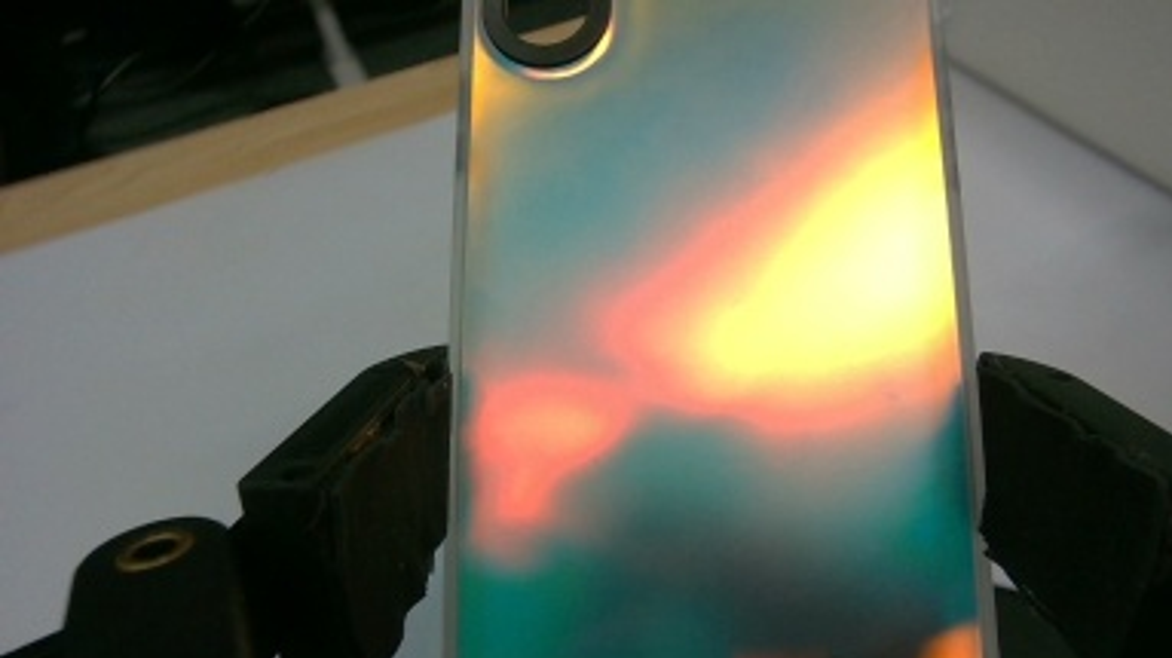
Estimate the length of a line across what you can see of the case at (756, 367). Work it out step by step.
Real size ≈ 6.5 cm
Opposite edges: (451, 367), (971, 367)
Size in the image = 971 - 451 = 520 px
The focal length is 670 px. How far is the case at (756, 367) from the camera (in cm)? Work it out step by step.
Depth = focal length · real size / size in the image = 670 · 6.5 / 520 = 8.4 cm
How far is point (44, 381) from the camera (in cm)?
26.8
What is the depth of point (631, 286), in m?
0.082
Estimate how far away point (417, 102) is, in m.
0.418
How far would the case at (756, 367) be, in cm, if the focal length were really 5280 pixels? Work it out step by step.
Depth = focal length · real size / size in the image = 5280 · 6.5 / 520 = 66.0 cm
